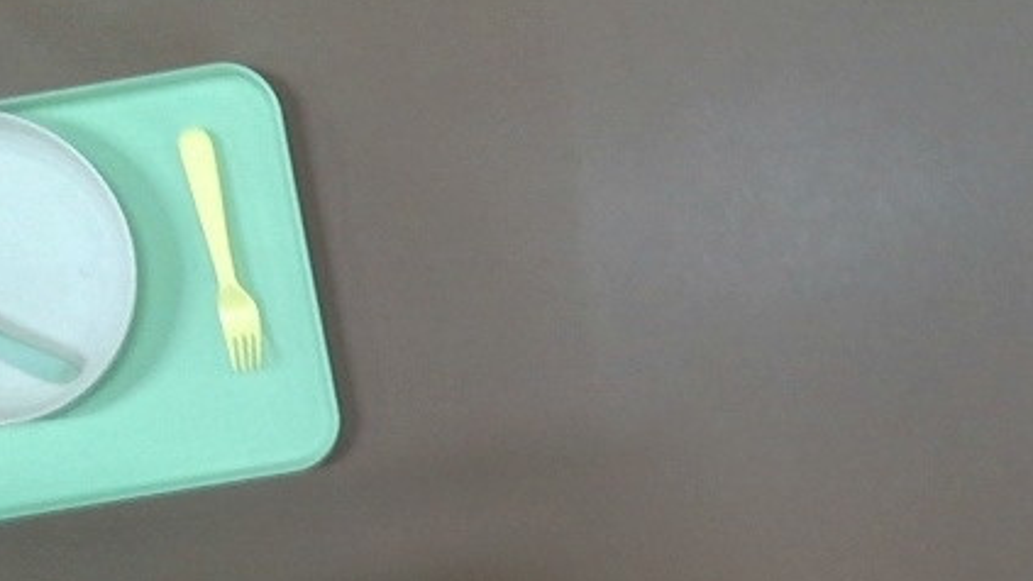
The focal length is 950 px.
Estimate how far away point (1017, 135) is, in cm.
61.1
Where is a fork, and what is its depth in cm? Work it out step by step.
Pixel: (238, 311)
Opposite edges: (192, 127), (252, 369)
Size in the image = √((252 − 192)² + (369 − 127)²) = 249 px
Physical size ≈ 15.9 cm
Distance from the camera = focal length × physical size ÷ size in the image = 950 × 15.9 ÷ 249 = 60.7 cm
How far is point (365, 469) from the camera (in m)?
0.632
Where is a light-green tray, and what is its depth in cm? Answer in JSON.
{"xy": [172, 421], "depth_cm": 62.5}
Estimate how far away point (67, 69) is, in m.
0.603
